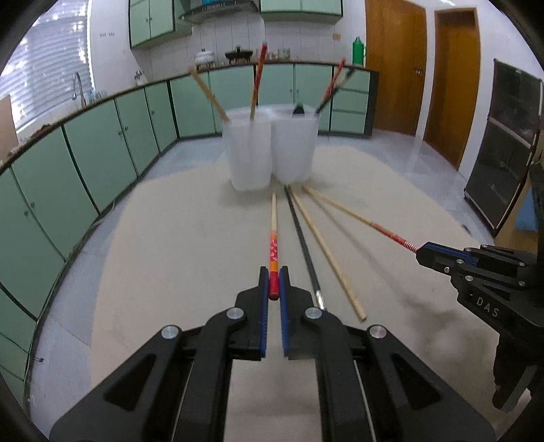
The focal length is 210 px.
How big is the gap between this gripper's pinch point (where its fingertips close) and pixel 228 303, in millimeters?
91

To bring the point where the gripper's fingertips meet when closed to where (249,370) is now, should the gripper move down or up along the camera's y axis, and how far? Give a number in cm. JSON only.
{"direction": "down", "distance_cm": 9.1}

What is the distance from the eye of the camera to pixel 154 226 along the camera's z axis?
0.285 m

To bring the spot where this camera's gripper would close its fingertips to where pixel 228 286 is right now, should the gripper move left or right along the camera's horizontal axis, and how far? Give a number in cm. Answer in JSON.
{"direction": "left", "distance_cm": 4.8}

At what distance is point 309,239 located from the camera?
0.256 meters

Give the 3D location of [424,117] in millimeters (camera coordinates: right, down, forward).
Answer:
(2079, -1448, 2044)

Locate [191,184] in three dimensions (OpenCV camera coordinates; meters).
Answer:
(-0.155, -0.073, 0.369)

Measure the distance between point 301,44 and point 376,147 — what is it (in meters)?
1.475

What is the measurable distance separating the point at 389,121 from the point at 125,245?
302.6 centimetres

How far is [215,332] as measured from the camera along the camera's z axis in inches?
2.43

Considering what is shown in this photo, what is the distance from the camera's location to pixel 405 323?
16.2 cm

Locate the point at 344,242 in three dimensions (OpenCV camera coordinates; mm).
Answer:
(88, 25, 249)

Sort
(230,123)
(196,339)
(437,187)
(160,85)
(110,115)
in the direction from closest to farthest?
(196,339) → (230,123) → (110,115) → (437,187) → (160,85)

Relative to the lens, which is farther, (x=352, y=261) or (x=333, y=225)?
(x=333, y=225)

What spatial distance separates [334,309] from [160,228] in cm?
25.9

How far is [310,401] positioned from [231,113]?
0.376m

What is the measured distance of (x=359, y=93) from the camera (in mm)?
1630

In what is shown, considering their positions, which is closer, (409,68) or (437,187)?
(437,187)

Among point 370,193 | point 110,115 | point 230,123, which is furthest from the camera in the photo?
point 110,115

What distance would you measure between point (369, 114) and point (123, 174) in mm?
2303

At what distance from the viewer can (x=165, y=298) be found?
0.197m

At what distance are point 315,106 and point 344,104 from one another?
0.963 feet

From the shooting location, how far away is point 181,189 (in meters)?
0.360

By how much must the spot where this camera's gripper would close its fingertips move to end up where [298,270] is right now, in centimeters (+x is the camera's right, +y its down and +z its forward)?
(2.7, 1.7, 9.2)

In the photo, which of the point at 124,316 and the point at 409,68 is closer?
the point at 124,316

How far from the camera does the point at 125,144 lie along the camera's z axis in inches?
48.59

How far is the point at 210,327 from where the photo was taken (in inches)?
2.52
